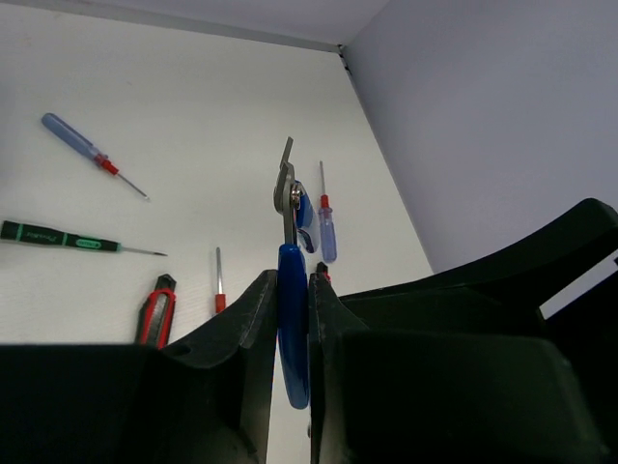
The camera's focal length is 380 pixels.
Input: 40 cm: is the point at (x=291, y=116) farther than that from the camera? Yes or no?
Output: yes
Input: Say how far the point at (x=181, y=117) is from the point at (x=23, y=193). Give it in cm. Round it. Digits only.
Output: 20
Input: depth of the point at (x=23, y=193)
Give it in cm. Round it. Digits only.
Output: 35
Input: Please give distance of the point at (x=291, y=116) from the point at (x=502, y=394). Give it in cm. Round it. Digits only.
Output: 61
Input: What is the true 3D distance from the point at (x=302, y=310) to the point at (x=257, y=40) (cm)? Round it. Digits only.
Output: 60
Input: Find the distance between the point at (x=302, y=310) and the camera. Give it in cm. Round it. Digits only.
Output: 14
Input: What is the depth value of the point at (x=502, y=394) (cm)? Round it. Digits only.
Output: 3
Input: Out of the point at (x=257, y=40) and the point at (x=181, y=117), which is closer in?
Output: point at (x=181, y=117)
